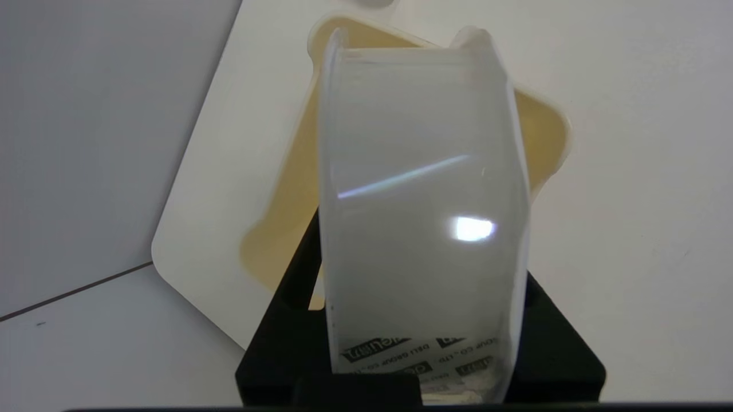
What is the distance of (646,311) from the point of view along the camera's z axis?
228mm

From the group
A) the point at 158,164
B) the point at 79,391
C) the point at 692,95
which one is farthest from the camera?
the point at 158,164

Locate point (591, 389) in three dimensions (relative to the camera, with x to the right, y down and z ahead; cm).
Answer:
(4.3, 3.4, 7.0)

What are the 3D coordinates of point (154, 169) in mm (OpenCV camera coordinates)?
(-184, -34, 320)

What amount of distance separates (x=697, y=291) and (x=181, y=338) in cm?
39.2

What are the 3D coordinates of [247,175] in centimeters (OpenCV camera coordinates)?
(-10.2, -2.8, 31.9)

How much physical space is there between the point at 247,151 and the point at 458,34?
0.19m

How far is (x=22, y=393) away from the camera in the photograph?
0.25 m

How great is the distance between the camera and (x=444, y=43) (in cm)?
24.2

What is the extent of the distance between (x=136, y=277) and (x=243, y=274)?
0.12m

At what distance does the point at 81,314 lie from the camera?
30.6 cm

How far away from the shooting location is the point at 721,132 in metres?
0.20

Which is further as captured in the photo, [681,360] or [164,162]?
[164,162]

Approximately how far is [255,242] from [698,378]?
0.906ft

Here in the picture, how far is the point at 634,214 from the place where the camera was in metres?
0.22

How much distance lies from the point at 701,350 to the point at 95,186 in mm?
426

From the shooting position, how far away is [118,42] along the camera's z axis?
23.0cm

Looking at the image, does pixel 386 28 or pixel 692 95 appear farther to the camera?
pixel 386 28

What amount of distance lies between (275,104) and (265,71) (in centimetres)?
2.6

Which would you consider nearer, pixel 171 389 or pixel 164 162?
pixel 171 389

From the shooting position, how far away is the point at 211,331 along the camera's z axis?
36.1 centimetres

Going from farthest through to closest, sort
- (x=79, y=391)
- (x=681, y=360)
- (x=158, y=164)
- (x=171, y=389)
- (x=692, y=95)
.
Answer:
(x=158, y=164), (x=171, y=389), (x=79, y=391), (x=681, y=360), (x=692, y=95)

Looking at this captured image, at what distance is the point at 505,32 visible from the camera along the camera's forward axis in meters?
0.23
